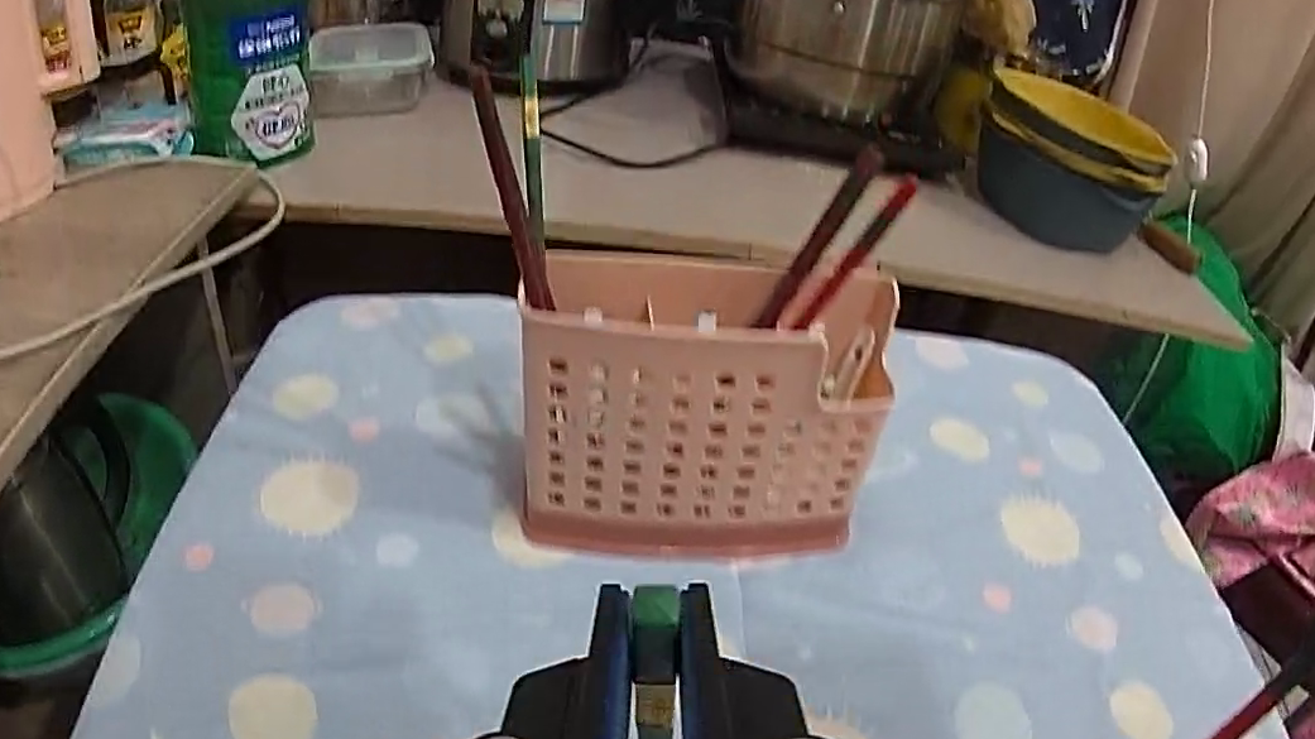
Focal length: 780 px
Measured against the pink basket at (670, 435), the blue planet-print cloth at (340, 606) falls to the left in the image.
In image terms, the vertical direction the pink basket at (670, 435) must move to reach the blue planet-print cloth at (340, 606) is down.
